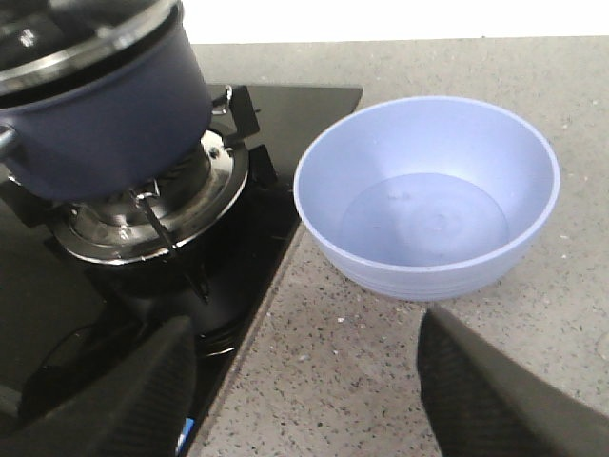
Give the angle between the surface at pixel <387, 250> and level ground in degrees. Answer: 8
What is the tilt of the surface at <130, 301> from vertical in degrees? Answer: 88
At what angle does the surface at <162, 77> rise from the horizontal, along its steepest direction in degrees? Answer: 85
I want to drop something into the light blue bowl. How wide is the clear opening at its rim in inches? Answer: 5.5
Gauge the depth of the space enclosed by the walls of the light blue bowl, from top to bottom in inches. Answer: 2.4
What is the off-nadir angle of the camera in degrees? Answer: 43
